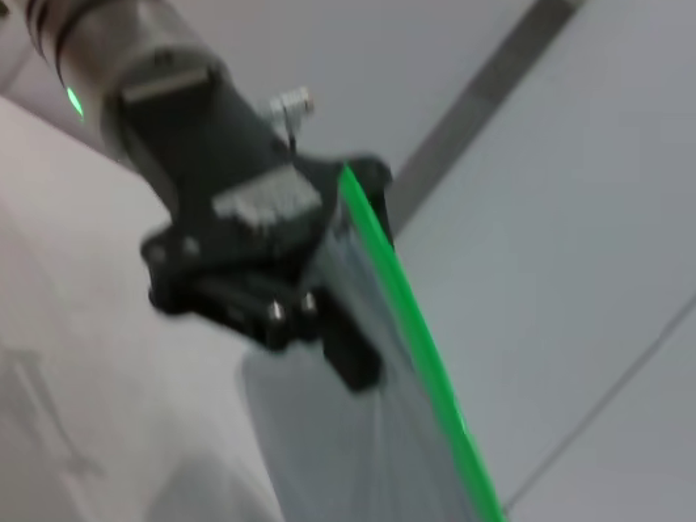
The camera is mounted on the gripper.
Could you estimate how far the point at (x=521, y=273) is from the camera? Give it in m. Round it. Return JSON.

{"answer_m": 0.79}

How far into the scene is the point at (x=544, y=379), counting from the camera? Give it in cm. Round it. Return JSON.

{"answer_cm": 72}

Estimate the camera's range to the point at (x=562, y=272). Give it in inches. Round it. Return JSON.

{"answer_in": 30}

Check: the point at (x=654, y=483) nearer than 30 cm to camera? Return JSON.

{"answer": false}

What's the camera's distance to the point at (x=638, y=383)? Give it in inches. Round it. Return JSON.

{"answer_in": 26}

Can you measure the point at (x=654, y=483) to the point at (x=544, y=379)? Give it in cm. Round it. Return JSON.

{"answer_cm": 14}

